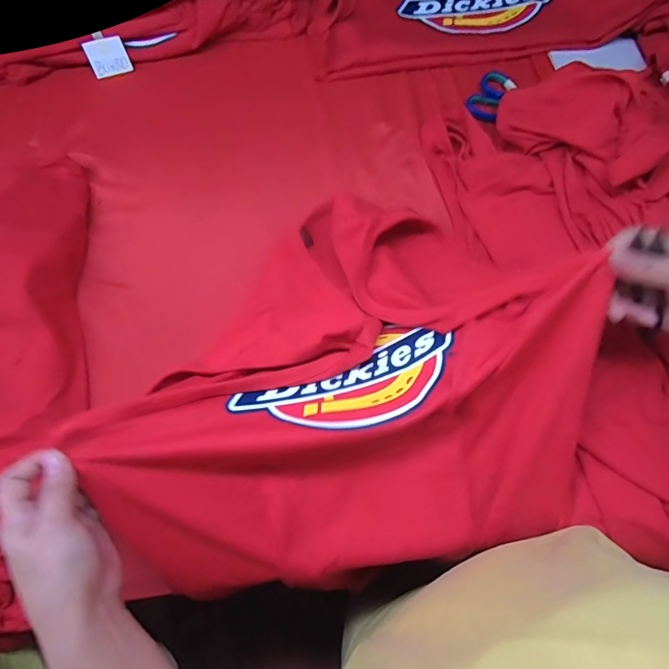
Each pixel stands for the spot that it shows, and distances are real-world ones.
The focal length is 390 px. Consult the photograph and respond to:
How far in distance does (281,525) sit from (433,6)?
2.393ft

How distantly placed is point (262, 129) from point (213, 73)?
126mm

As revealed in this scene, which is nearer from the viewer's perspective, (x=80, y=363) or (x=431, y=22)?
(x=80, y=363)

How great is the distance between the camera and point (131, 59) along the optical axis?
0.57 meters

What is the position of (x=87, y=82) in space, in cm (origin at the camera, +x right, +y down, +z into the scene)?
(-36.1, -36.8, 57.6)

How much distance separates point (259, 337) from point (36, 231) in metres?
0.28

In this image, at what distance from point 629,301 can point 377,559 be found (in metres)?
0.33

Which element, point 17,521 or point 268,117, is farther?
point 268,117

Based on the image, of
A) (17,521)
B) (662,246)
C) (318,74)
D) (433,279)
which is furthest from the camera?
(318,74)

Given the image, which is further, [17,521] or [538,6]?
[538,6]

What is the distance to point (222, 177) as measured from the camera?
1.744 feet

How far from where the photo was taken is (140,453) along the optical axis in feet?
1.05

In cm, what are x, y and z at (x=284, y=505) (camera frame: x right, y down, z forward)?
(-4.8, 16.3, 37.7)

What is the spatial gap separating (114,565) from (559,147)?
570 mm

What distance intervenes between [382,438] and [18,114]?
677 millimetres

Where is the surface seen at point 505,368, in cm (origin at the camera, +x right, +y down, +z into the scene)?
(15.1, 3.0, 34.8)

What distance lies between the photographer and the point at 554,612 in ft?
0.74

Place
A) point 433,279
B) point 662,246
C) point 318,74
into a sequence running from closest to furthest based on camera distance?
point 662,246
point 433,279
point 318,74

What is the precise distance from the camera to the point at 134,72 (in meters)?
0.57

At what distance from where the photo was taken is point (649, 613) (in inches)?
7.90

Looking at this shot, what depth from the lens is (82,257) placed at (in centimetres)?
47.3

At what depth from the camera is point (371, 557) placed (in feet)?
1.28

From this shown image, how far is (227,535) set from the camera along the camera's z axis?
0.35 m
